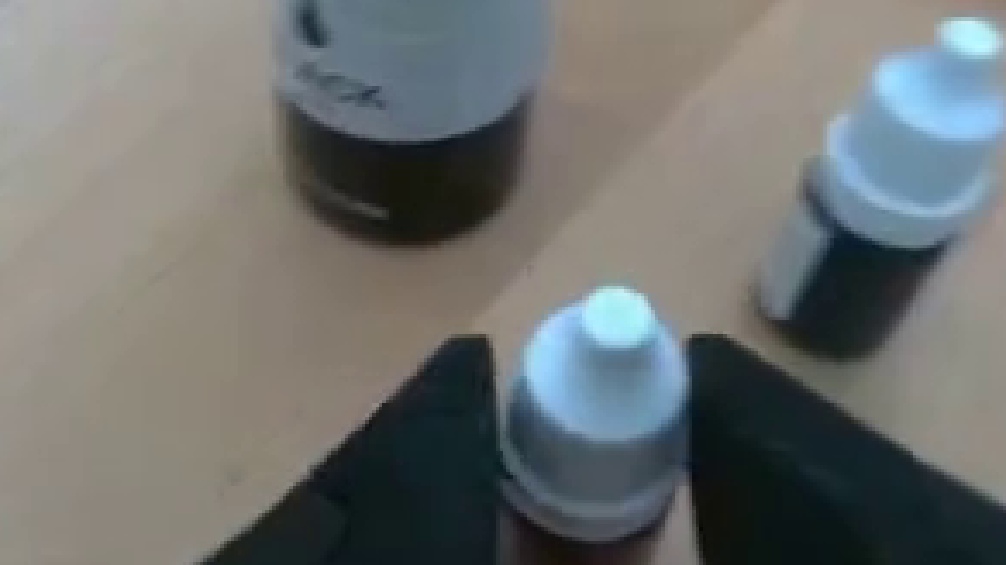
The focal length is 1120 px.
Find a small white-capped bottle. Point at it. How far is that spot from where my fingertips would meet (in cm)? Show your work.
Where the fingertips would meet: pixel (584, 374), depth ≈ 11.0 cm
Small white-capped bottle: pixel (897, 180), depth ≈ 12.1 cm
Ahead = object depth - fingertip depth = 12.1 - 11.0 = 1.1 cm
Right of the fingertips ≈ 3.5 cm
Down from the fingertips ≈ -1.9 cm
Distance = √(ahead² + right² + down²) = √(1.1² + 3.5² + (-1.9)²) = 4.1 cm
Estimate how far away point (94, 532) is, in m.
0.124
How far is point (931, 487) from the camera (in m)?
0.073
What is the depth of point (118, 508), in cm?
12.6
